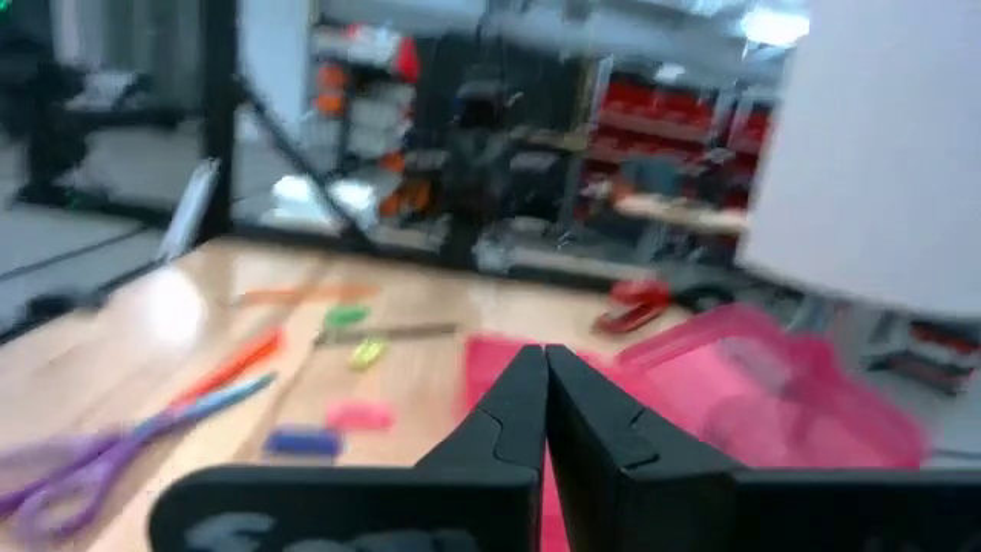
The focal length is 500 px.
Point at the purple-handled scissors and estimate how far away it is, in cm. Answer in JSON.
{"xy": [97, 454], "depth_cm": 29.8}
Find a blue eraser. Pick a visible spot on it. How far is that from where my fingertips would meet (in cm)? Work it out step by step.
Where the fingertips would meet: at (542, 364), depth ≈ 10.9 cm
Blue eraser: at (311, 442), depth ≈ 34.4 cm
Forward = object depth - fingertip depth = 34.4 - 10.9 = 23.5 cm
Right of the fingertips ≈ -13.7 cm
Down from the fingertips ≈ 9.4 cm
Distance = √(forward² + right² + down²) = √(23.5² + (-13.7)² + 9.4²) = 28.8 cm
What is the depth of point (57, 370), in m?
0.379
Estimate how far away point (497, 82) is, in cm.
61.6
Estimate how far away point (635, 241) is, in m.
3.322
